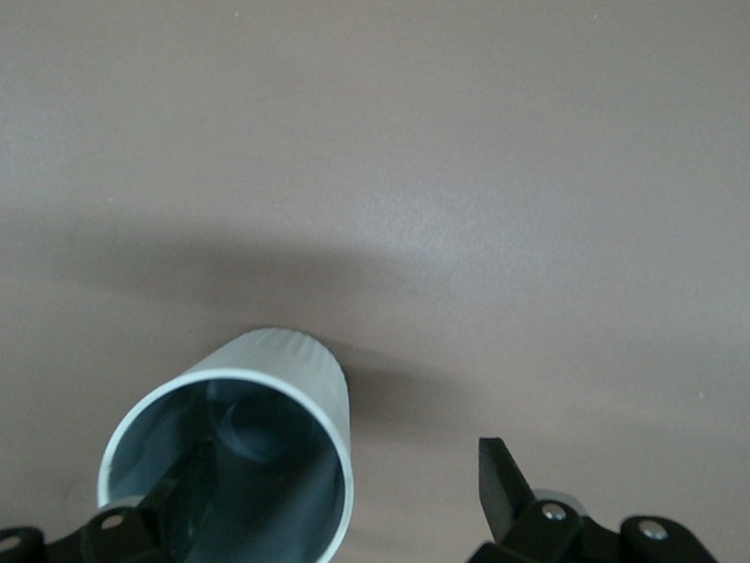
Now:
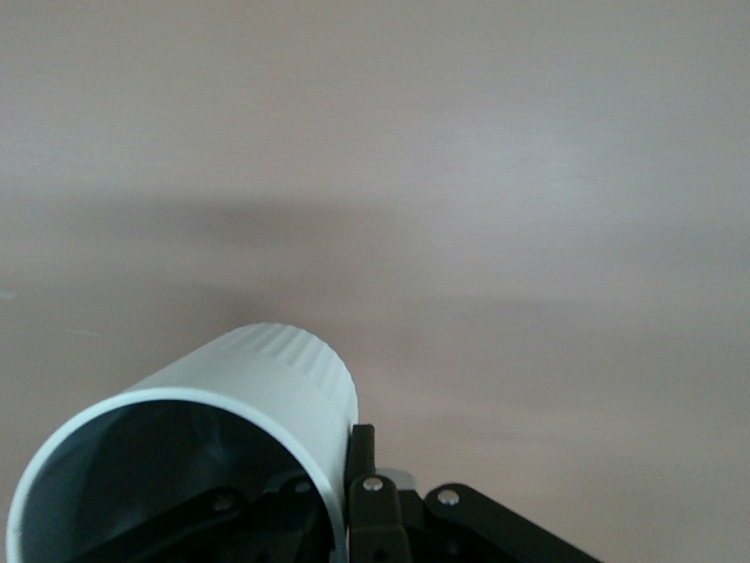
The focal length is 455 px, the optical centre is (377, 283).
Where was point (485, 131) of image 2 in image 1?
[125, 71]
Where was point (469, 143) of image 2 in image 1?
[100, 83]
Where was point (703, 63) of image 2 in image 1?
[431, 33]
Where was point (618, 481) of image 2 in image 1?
out of view
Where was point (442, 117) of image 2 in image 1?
[63, 40]
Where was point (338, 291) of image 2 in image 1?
out of view
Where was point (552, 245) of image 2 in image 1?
[209, 248]
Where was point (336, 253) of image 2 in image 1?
out of view
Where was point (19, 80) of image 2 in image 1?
out of view
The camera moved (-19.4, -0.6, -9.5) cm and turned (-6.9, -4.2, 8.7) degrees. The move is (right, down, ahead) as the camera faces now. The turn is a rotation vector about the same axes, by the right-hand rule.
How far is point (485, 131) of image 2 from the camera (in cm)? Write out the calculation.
Same point in image 1: (125, 71)
Lens distortion: small
With the camera's turn undone = (125, 71) rotated by (6.9, 4.2, -8.7) degrees = (120, 51)
Parallax in x = 120 - 485 = -365 px
Pixels from centre = 120 - 377 = -257 px
Depth = (focal length × move right - pixels from centre × move ahead) / parallax = (455 × (-19.4) - (-257) × (-9.5)) / (-365) = (-8827 - 2441.5) / (-365) = -11268.5 / (-365) = 30.9 cm
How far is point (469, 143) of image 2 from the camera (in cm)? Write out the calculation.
Same point in image 1: (100, 83)
Lens distortion: small
With the camera's turn undone = (100, 83) rotated by (6.9, 4.2, -8.7) degrees = (99, 68)
Parallax in x = 99 - 469 = -370 px
Pixels from centre = 99 - 377 = -278 px
Depth = (focal length × move right - pixels from centre × move ahead) / parallax = (455 × (-19.4) - (-278) × (-9.5)) / (-370) = (-8827 - 2641) / (-370) = -11468 / (-370) = 31.0 cm
